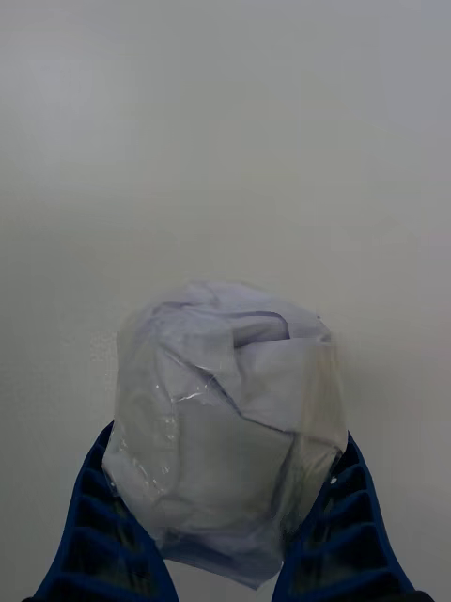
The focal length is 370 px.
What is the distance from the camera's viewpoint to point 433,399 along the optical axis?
0.159 m

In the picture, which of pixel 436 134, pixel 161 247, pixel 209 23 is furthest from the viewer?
pixel 209 23

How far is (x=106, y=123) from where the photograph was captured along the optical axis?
0.197 m

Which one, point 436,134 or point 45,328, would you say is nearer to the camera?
point 45,328

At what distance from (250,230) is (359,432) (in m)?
0.103

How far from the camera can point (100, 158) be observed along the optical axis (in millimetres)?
191

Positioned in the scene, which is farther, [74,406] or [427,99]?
[427,99]

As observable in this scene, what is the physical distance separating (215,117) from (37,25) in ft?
0.408

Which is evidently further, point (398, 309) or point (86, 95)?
point (86, 95)

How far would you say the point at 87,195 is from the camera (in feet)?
0.606

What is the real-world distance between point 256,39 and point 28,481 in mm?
256

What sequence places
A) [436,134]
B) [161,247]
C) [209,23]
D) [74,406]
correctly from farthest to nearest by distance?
[209,23]
[436,134]
[161,247]
[74,406]

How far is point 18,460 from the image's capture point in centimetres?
15.0

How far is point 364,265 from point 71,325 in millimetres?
139

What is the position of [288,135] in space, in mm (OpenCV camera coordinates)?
(36, -89, 196)

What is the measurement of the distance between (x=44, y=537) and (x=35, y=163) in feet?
0.568

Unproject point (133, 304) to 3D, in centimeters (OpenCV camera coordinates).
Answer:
(-4.0, 0.0, 16.9)

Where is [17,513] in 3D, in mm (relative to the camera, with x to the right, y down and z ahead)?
(-81, 83, 145)

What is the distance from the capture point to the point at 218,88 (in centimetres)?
20.4

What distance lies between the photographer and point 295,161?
0.629 feet

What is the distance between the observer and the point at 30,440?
15.3 cm

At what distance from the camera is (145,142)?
19.4 centimetres

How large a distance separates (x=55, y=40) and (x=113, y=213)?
121mm
